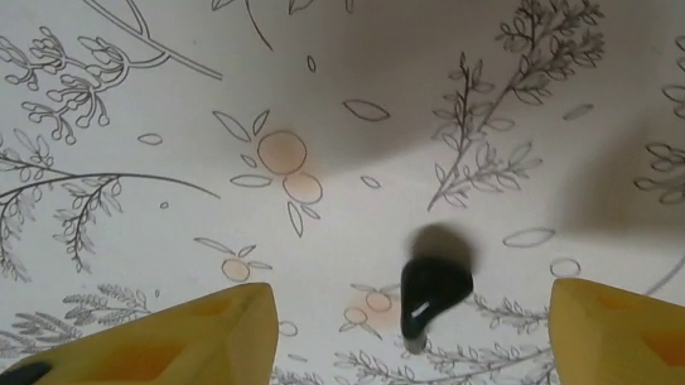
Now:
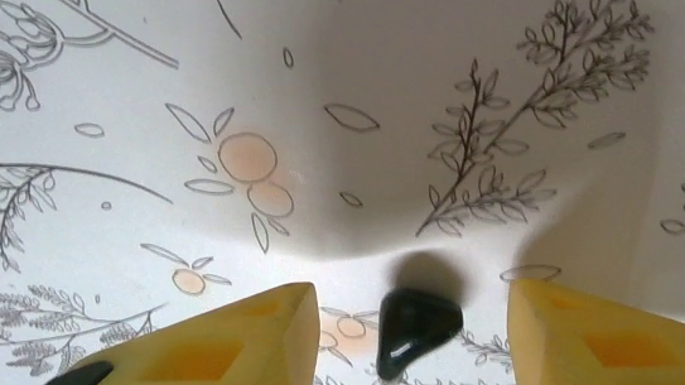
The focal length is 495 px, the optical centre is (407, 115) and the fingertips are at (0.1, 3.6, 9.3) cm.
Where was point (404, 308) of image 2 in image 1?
[421, 273]
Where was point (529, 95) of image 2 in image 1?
[509, 78]
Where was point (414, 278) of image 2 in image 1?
[428, 248]
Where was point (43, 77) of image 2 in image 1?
[112, 97]
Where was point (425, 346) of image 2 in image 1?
[441, 306]
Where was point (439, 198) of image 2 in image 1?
[444, 175]
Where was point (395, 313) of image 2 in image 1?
[414, 278]
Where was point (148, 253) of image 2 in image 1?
[200, 246]
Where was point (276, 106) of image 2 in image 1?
[304, 105]
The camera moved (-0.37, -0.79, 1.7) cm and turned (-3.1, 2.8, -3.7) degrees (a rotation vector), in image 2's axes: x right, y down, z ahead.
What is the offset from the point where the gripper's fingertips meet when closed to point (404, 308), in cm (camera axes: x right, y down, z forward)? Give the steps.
Same point in image 1: (421, 273)
Lens distortion: small
With the camera's turn undone = (421, 273) rotated by (3.1, -2.8, 3.7) degrees = (388, 244)
Disparity in y = 244 - 308 = -64 px
Pixels from centre = 244 - 115 = 129 px
Depth = (focal length · move down - pixels from centre · move ahead) / disparity = (495 · (-0.79) - 129 · 1.7) / (-64) = (-391.05 - 219.3) / (-64) = -610.35 / (-64) = 9.5 cm
Right of the camera = (x - centre x) · depth / focal length = (404 - 407) · 9.5 / 495 = -0.1 cm
Down from the camera = (y - centre y) · depth / focal length = (308 - 115) · 9.5 / 495 = 3.7 cm
From the fingertips = (right, down, depth) - fingertips = (-0.1, 3.7, 9.5) - (0.1, 3.6, 9.3) = (-0.2, 0.1, 0.2) cm
If I closed now, would that point be between the fingertips? yes
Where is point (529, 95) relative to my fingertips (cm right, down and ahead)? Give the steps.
Same point in image 1: (509, 78)
Lens distortion: small
With the camera's turn undone = (509, 78) rotated by (3.1, -2.8, 3.7) degrees = (488, 57)
Disparity in x = 488 - 529 = -41 px
Pixels from centre = 488 - 407 = 81 px
Depth = (focal length · move right - pixels from centre · move ahead) / disparity = (495 · (-0.37) - 81 · 1.7) / (-41) = (-183.15 - 137.7) / (-41) = -320.85 / (-41) = 7.8 cm
Right of the camera = (x - centre x) · depth / focal length = (529 - 407) · 7.8 / 495 = 1.9 cm
Down from the camera = (y - centre y) · depth / focal length = (95 - 115) · 7.8 / 495 = -0.3 cm
From the fingertips = (right, down, depth) - fingertips = (1.9, -0.3, 7.8) - (0.1, 3.6, 9.3) = (1.8, -3.9, -1.5) cm
If I closed now, would that point be between the fingertips? no
